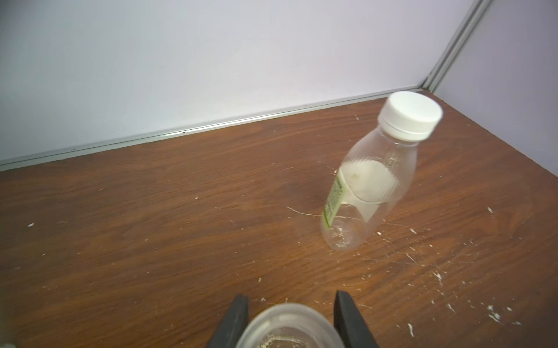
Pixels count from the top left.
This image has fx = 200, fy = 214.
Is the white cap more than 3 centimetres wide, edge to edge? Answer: yes
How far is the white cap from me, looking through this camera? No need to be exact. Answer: 14 centimetres
